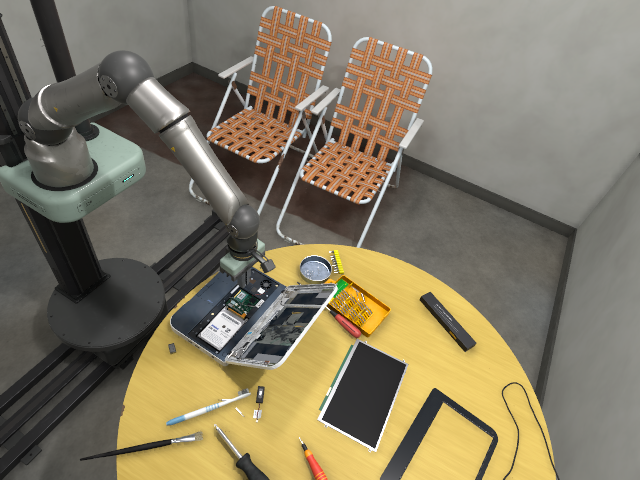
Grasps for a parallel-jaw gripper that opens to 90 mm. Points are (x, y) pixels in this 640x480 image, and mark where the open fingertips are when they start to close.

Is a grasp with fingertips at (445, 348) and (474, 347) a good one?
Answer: No

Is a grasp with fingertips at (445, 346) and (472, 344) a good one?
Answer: No

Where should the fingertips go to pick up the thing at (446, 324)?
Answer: [[436, 328], [458, 318]]

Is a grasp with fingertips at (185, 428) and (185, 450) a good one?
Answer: No

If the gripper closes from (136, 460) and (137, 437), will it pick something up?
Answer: Yes

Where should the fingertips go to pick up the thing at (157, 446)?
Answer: [[159, 431], [159, 457]]

